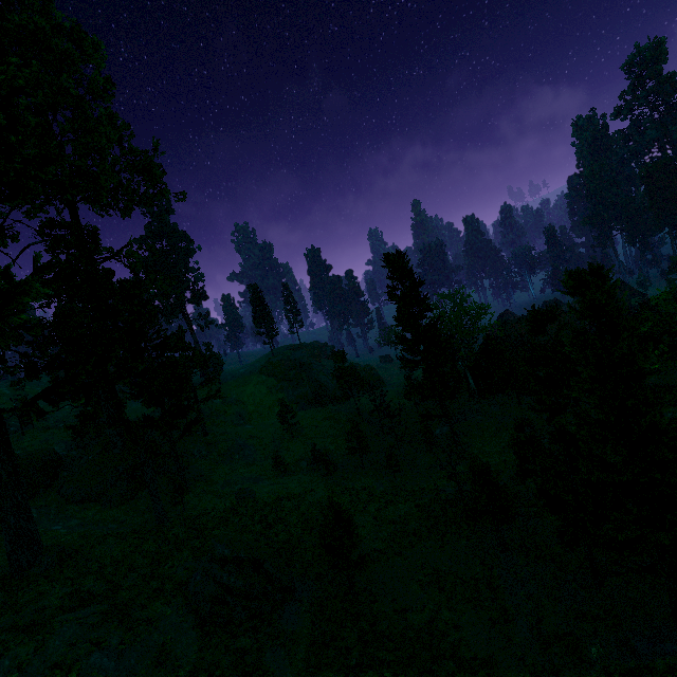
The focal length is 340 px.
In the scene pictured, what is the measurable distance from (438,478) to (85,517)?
36109 mm

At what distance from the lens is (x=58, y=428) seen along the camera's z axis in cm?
4950

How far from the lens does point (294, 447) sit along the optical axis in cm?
4759

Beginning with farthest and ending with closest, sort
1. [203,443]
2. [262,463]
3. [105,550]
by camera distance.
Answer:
1. [203,443]
2. [262,463]
3. [105,550]

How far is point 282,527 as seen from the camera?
96.7 feet

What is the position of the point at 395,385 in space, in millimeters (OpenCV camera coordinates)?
(11808, 9821, 70625)

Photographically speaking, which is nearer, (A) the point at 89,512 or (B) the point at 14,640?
(B) the point at 14,640

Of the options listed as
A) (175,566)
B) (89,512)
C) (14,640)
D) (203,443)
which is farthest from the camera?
(203,443)

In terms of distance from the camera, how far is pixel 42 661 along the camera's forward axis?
15109mm

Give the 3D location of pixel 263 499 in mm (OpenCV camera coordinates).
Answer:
(-7745, 16754, 35156)

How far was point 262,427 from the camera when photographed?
175 feet

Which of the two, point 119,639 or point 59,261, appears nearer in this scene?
point 119,639

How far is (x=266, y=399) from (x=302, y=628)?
44.9 meters

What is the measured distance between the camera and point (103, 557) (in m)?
26.3

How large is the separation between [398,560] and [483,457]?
17.8m

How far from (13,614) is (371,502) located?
82.1 ft

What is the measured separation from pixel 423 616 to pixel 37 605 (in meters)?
22.0

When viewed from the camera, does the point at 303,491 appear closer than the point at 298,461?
Yes

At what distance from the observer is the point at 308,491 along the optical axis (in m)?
36.0

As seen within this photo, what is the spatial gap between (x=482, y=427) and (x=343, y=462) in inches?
718

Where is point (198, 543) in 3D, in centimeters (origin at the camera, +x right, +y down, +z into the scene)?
(-1130, 1651, 2730)

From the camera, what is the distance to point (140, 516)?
33750 millimetres

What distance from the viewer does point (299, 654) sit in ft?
55.9
